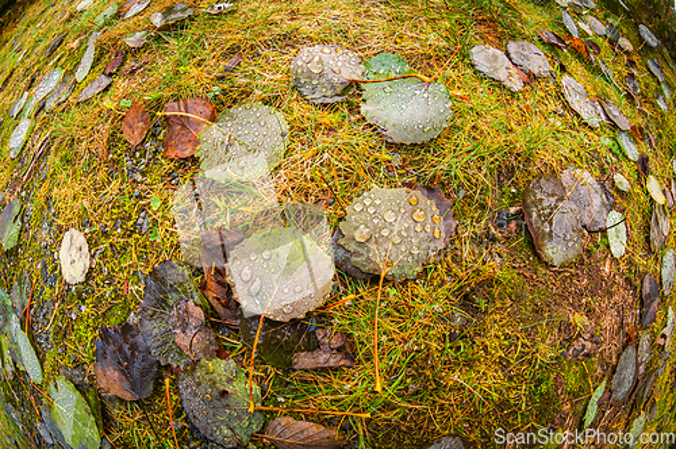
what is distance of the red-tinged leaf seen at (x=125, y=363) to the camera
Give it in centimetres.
21.2 cm

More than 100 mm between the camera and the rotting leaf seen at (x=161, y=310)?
yes

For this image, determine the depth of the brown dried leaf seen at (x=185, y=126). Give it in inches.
9.0 in

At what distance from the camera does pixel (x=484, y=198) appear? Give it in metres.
0.230 m

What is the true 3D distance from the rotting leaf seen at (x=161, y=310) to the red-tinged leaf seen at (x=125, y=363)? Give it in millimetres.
32 mm

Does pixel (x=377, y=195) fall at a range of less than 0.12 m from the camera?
no

